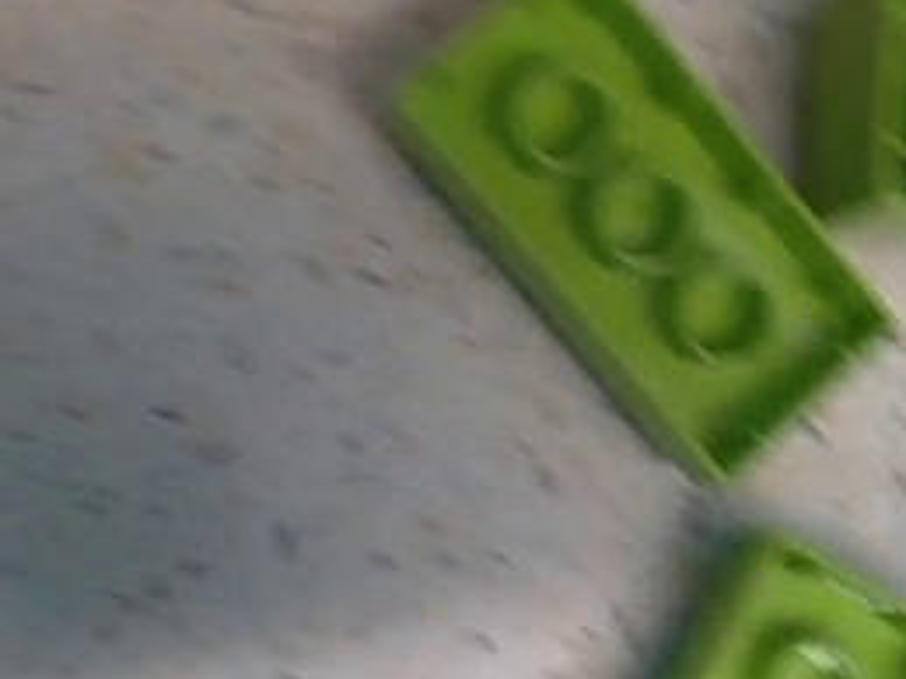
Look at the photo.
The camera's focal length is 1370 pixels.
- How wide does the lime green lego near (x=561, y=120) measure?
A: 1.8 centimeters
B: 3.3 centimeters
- B
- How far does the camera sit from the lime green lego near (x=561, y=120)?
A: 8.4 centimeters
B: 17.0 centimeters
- B
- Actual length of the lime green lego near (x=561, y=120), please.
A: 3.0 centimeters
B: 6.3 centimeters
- B
